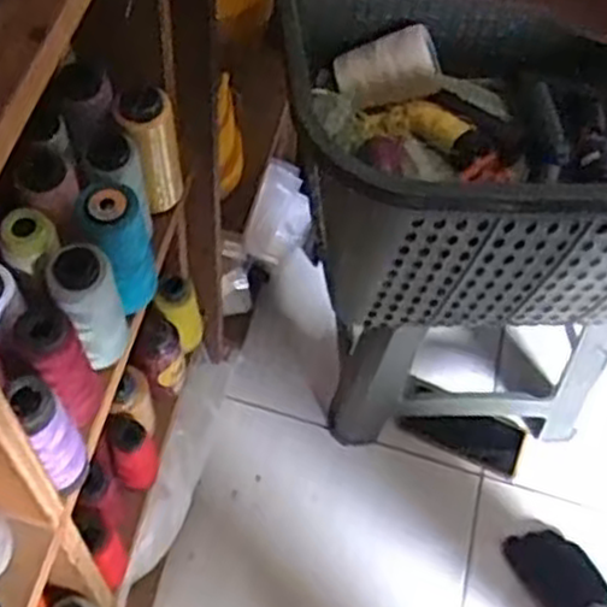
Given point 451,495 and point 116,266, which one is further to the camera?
point 451,495

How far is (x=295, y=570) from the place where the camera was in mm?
1223

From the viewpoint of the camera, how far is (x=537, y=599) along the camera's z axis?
4.142 feet

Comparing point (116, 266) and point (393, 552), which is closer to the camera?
point (116, 266)

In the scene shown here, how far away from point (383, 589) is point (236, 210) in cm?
55.4

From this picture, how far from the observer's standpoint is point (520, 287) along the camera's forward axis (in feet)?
2.467

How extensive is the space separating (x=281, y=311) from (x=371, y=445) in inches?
9.02

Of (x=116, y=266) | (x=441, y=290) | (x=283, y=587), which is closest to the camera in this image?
(x=116, y=266)

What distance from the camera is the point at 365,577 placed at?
1.238 metres

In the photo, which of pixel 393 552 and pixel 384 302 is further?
pixel 393 552

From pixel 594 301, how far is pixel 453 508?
58.7 centimetres

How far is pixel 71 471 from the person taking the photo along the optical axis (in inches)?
21.97

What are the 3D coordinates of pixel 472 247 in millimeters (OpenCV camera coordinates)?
(129, -45, 687)

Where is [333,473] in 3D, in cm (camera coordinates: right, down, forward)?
(3.8, 23.5, 127.7)

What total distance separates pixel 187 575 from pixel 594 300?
2.214ft

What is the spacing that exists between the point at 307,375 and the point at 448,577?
323mm

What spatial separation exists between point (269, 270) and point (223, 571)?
412 millimetres

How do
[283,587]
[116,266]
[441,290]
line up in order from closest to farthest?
1. [116,266]
2. [441,290]
3. [283,587]

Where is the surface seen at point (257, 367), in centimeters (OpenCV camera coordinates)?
(-6.9, 9.0, 126.7)

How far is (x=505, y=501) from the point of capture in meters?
1.308

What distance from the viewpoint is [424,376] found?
52.21 inches

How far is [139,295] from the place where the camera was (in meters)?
0.626

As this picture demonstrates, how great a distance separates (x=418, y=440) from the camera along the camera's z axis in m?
1.314
